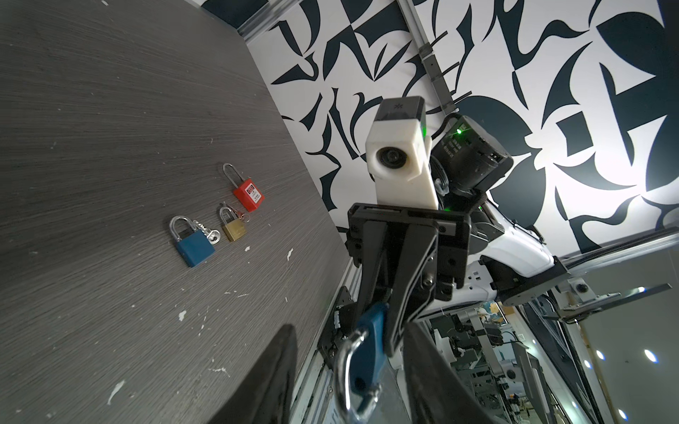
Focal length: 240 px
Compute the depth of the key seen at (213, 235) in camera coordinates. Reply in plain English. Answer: Estimated at 34.4 centimetres.
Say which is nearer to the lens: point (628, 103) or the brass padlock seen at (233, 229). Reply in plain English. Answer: That would be the brass padlock seen at (233, 229).
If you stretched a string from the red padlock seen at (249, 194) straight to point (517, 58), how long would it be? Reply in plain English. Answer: Straight line: 73.5 centimetres.
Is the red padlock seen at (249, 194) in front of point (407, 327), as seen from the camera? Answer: No
